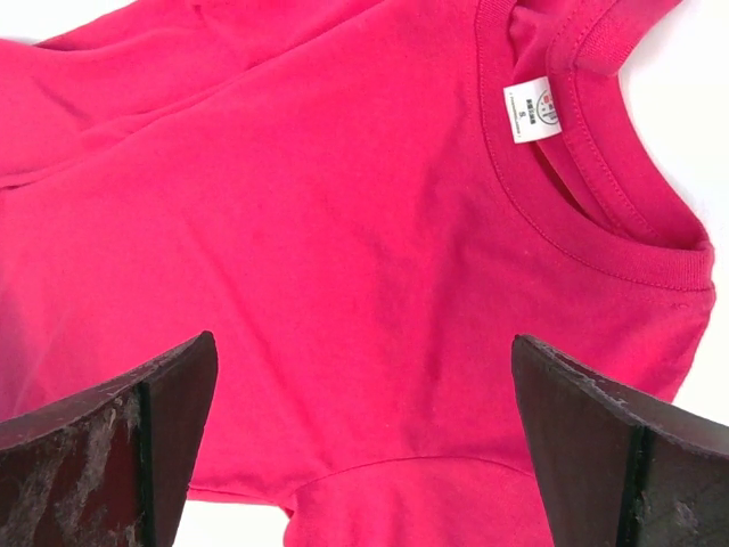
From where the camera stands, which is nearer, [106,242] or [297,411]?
[297,411]

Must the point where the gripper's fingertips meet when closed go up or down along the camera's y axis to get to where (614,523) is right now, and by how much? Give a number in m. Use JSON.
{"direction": "down", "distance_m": 0.023}

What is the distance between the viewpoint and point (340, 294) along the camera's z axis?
11.38 inches

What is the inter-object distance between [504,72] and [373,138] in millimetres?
77

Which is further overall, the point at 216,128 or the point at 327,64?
the point at 216,128

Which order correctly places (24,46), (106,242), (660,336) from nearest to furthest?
(660,336)
(106,242)
(24,46)

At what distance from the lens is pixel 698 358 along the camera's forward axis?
207mm

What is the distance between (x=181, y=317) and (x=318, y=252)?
123 mm

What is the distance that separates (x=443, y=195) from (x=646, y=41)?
0.113 m

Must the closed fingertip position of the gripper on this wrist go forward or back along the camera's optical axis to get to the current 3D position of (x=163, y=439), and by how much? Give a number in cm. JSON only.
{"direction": "back", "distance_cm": 3.8}

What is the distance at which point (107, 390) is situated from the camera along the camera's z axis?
0.099 metres

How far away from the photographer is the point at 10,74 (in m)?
0.440

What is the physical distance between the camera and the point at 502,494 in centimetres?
24.6

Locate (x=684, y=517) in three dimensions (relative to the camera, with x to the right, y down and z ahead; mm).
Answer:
(45, 34, 67)

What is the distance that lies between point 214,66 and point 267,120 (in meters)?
0.062

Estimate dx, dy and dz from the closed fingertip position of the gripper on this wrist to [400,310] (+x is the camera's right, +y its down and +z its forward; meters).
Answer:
(0.020, -0.001, 0.122)

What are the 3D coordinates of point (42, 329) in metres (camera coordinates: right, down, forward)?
(-0.279, 0.049, 0.430)

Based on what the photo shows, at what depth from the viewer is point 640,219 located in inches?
8.42

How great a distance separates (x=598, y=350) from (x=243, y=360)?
21.4 centimetres

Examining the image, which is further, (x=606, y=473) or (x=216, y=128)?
(x=216, y=128)

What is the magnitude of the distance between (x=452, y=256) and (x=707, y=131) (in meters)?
0.124

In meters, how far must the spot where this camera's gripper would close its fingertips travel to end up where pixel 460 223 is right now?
0.125

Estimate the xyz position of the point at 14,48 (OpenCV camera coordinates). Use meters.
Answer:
(-0.306, -0.197, 0.434)

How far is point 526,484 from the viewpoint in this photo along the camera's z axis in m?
0.240

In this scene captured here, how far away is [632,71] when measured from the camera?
0.709ft

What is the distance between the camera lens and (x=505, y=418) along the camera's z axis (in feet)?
0.801

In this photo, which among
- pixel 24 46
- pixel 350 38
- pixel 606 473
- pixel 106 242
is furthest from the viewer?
pixel 24 46
